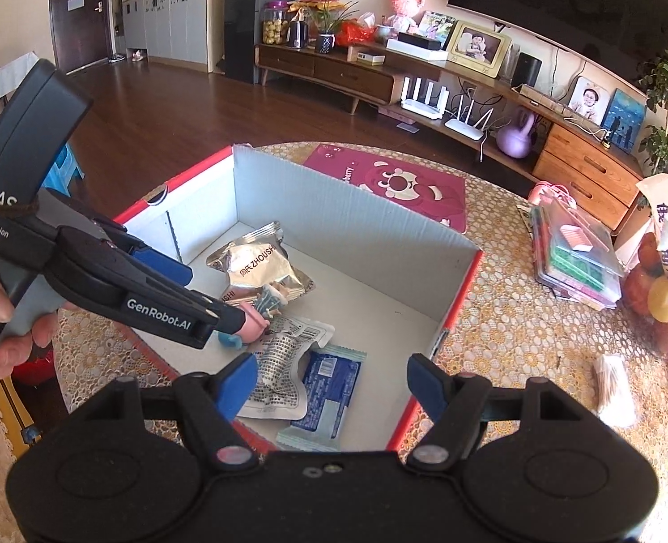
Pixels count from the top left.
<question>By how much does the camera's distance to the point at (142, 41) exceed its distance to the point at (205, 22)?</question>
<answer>77.6 cm</answer>
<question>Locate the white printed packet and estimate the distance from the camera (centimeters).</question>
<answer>(283, 356), 27.3 cm</answer>
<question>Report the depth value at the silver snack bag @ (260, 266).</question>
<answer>32.0 cm</answer>
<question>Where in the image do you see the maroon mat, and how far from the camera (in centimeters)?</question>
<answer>(389, 185), 47.1 cm</answer>
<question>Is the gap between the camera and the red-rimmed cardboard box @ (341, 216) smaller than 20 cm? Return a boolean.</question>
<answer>false</answer>
